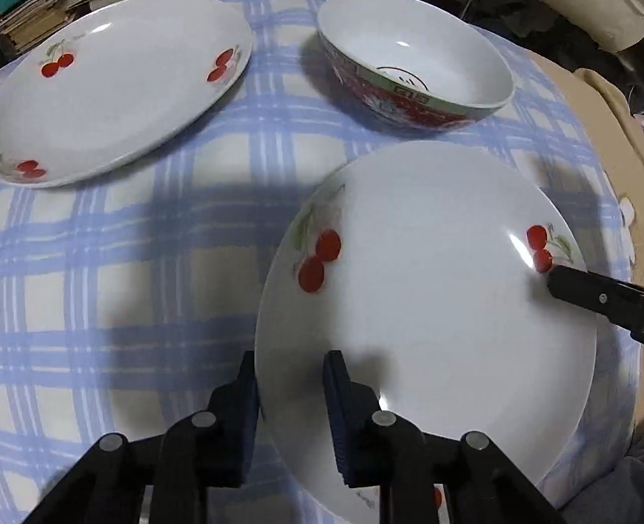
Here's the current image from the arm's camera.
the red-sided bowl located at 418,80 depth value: 17.4 centimetres
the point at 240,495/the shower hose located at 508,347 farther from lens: Shower hose not visible
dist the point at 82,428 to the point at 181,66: 22.0 centimetres
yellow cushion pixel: Can't see any yellow cushion
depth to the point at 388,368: 13.1 centimetres
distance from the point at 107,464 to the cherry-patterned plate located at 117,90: 20.7 centimetres
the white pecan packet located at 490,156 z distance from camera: Not in frame
